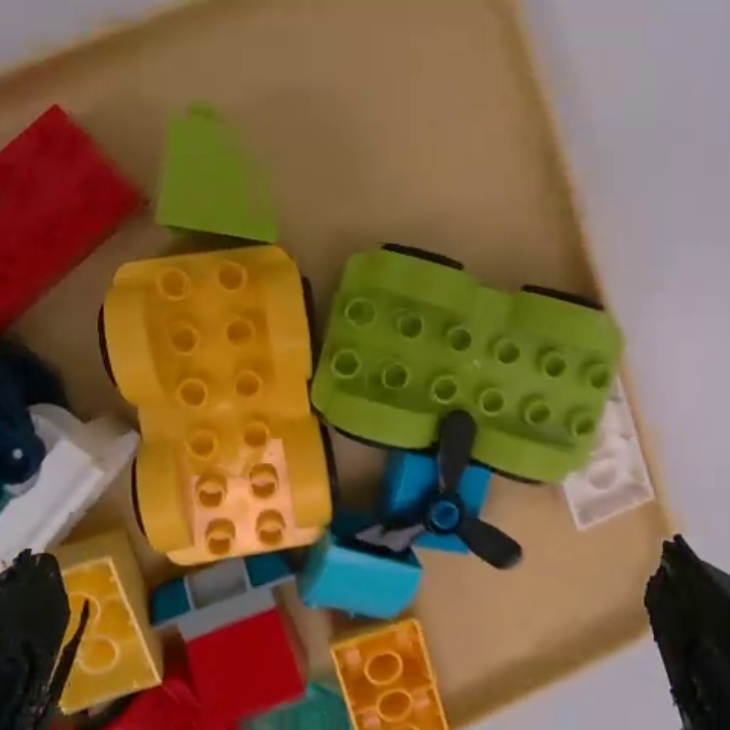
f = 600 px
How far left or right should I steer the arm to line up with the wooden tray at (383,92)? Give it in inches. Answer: Best guess: 0.4 inches right.
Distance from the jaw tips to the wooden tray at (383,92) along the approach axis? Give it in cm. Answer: Close to 14.1 centimeters.
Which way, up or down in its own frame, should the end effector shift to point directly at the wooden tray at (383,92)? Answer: The gripper should go up.
